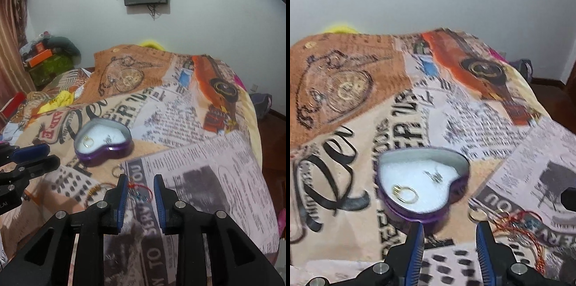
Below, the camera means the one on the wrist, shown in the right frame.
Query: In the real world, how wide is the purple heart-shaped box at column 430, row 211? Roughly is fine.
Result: about 4 inches
